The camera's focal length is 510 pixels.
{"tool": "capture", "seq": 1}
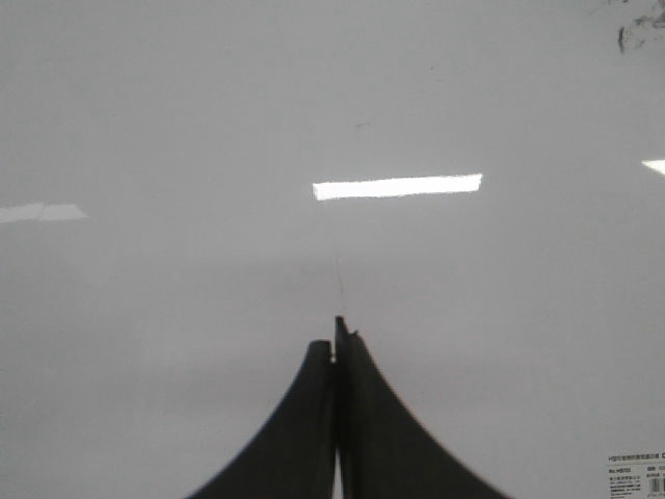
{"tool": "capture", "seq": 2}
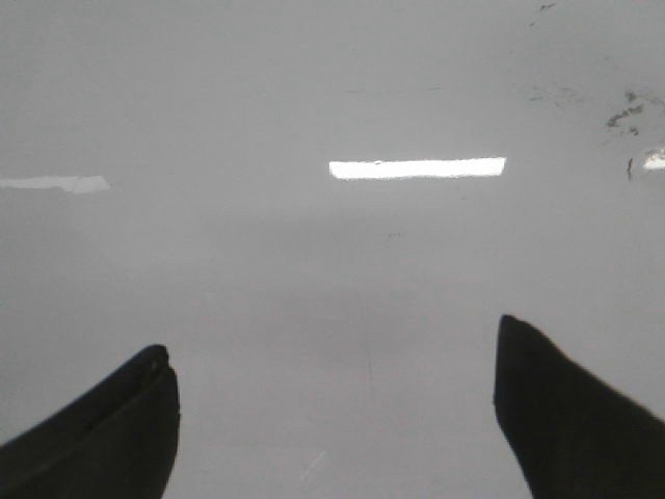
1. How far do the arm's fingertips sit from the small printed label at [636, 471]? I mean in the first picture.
0.293 m.
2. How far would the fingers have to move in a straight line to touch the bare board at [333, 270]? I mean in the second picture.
0.247 m.
